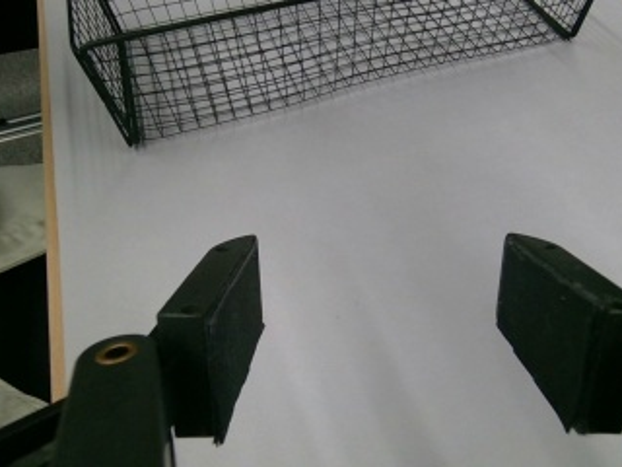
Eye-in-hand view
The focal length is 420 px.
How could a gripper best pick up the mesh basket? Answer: Close the jaws gently on its thicker rim rather than on the thin wire mesh.
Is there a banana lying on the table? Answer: No, there's no banana on the table.
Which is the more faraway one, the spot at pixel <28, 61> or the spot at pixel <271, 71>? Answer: The spot at pixel <28, 61>.
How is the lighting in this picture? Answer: Rather dim and soft
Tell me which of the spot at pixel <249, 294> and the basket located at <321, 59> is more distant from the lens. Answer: The basket located at <321, 59>.
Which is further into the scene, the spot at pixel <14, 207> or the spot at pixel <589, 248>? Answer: The spot at pixel <14, 207>.
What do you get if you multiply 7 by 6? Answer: 42
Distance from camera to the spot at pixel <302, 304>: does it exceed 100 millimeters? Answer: Yes.
